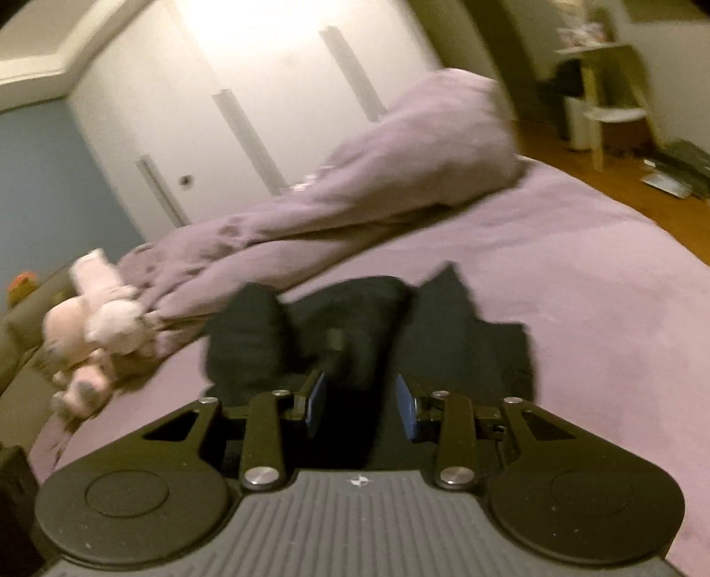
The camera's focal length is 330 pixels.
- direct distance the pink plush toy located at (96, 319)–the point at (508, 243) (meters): 1.001
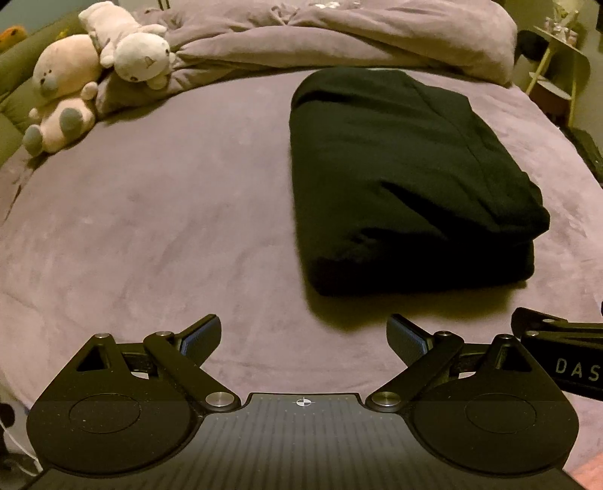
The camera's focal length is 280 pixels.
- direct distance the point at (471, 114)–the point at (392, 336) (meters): 0.289
